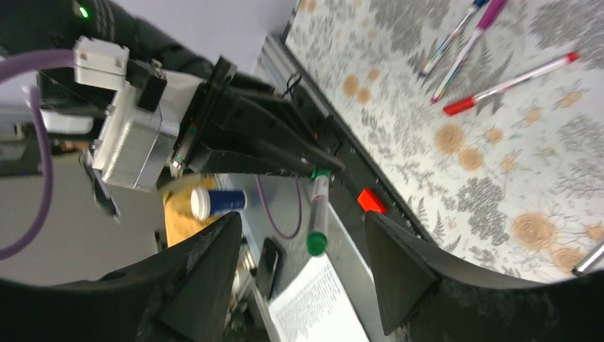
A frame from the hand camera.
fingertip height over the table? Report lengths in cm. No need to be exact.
32 centimeters.
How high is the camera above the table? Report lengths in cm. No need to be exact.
40 centimeters.
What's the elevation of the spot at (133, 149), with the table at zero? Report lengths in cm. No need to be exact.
38 centimeters.
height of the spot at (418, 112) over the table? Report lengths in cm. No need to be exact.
0 centimeters.
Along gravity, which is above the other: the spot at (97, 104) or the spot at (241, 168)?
The spot at (97, 104).
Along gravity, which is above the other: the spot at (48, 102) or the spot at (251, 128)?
The spot at (48, 102).
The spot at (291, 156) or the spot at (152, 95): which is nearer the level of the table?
The spot at (291, 156).
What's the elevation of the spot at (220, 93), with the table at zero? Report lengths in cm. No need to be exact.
33 centimeters.
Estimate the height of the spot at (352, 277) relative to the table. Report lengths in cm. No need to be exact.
0 centimeters.
